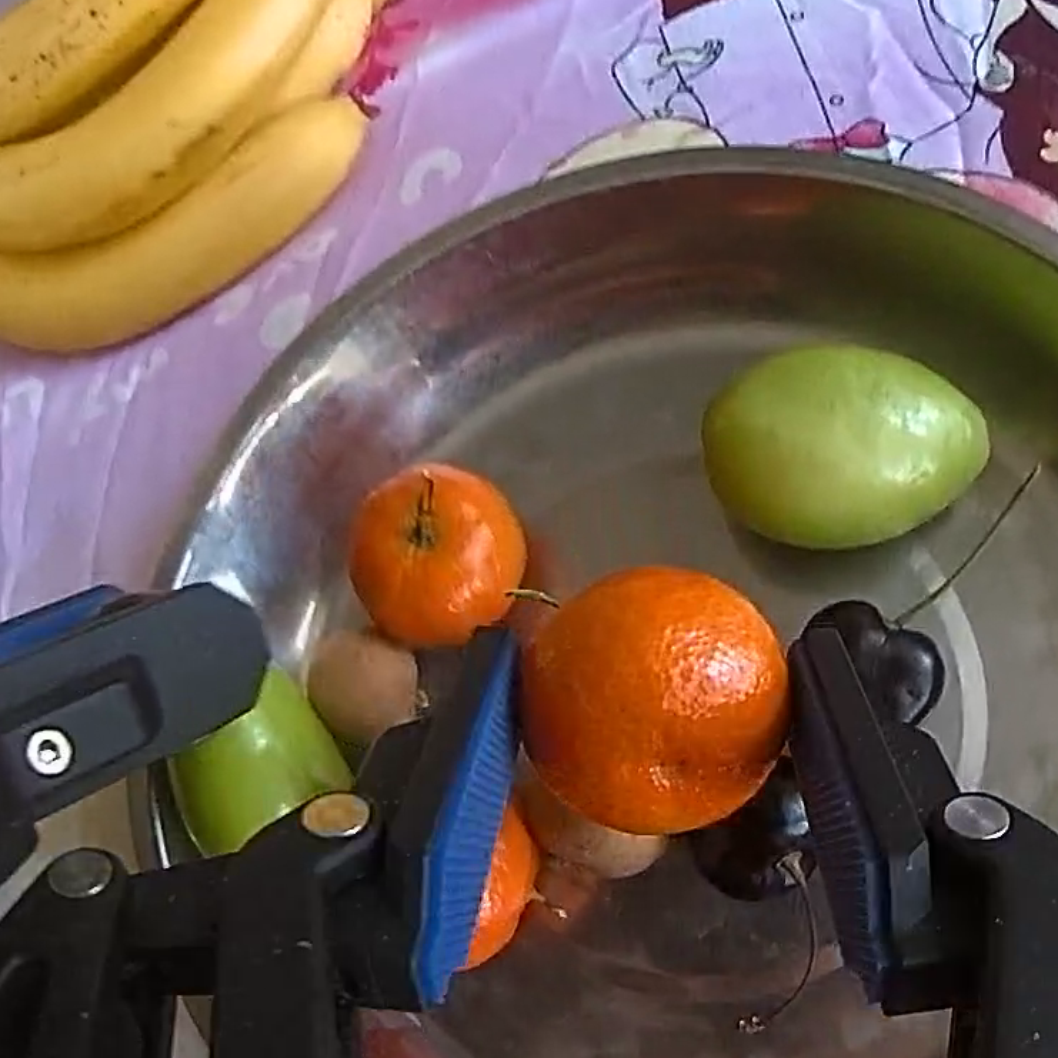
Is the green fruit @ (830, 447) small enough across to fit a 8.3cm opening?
yes
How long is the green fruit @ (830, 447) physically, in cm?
approx. 5.5cm
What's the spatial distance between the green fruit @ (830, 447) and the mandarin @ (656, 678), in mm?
approx. 63mm
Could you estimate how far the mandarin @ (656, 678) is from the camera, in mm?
approx. 106mm
